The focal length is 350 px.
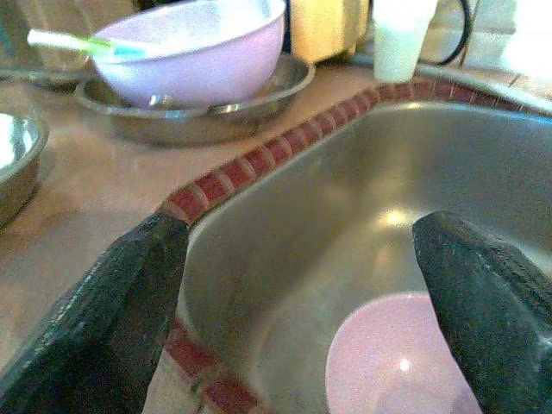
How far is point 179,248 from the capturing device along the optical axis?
0.089 metres

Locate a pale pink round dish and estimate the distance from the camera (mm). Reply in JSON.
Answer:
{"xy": [397, 362], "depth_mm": 227}

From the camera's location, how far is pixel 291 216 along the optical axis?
0.264 meters

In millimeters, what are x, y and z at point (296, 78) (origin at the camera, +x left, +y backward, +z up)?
(-16, -285, 104)

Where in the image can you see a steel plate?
[259, 98]

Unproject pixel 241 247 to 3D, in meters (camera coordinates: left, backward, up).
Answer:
(0.023, -0.228, -0.029)

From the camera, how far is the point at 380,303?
0.256 m

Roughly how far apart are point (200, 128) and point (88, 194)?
3.06 inches

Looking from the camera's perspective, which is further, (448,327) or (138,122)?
(138,122)

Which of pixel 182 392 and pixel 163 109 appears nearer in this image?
pixel 182 392

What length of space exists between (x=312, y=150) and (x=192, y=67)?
103mm

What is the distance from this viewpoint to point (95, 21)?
335 mm

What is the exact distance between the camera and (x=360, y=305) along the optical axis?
0.289m

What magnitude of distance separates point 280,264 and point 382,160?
0.465ft

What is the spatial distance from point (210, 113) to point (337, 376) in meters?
0.179

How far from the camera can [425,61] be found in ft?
1.182

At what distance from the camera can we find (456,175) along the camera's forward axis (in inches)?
12.75

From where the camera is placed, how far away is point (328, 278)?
0.307 metres
